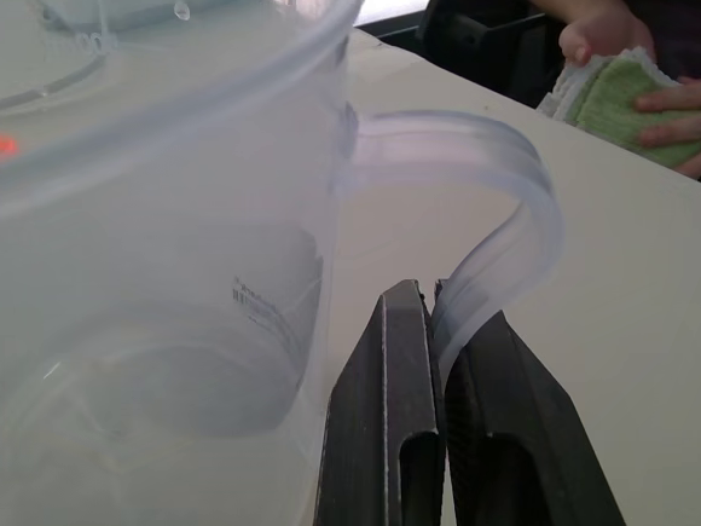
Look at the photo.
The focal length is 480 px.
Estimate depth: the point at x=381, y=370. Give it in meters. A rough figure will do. 0.07 meters, roughly.
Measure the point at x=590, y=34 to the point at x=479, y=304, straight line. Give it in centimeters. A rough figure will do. roughly 51 centimeters
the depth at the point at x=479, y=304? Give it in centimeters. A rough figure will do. About 7 centimeters.
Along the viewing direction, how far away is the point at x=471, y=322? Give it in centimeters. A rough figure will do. Somewhere near 7 centimeters.
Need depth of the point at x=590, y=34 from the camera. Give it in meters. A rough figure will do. That's 0.47 meters.
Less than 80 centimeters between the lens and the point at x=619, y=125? Yes.
